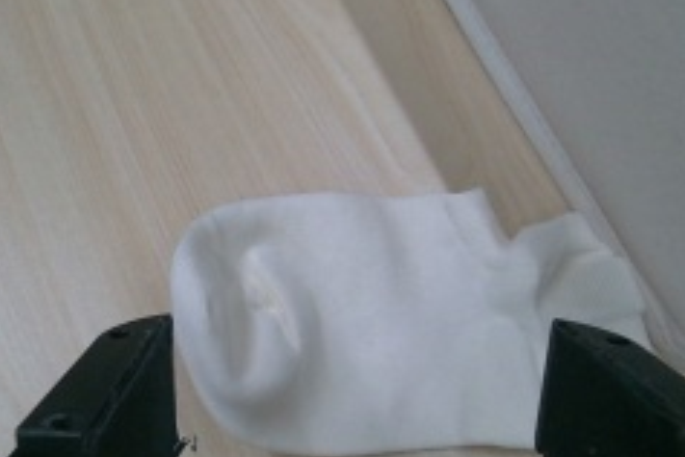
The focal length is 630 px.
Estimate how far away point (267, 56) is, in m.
0.233
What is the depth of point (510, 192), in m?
0.218
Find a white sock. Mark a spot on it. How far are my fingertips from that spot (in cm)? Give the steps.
Where the fingertips would meet: at (346, 349), depth ≈ 11.2 cm
White sock: at (368, 310), depth ≈ 20.5 cm
Ahead = object depth - fingertip depth = 20.5 - 11.2 = 9.3 cm
Right of the fingertips ≈ 1.4 cm
Down from the fingertips ≈ -0.7 cm
Straight-line distance = sqrt(ahead^2 + right^2 + down^2) = sqrt(9.3^2 + 1.4^2 + (-0.7)^2) = 9.4 cm
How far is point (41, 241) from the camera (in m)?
0.212
